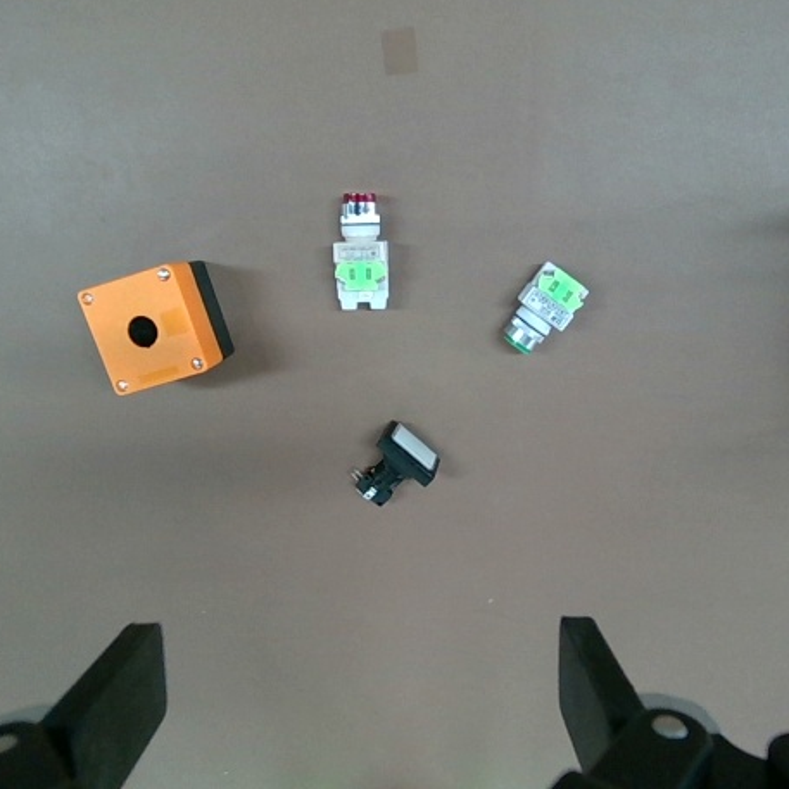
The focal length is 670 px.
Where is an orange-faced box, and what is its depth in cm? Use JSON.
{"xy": [154, 321], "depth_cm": 45.4}
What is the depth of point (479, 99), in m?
0.47
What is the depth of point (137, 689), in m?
0.14
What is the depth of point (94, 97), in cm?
48.2
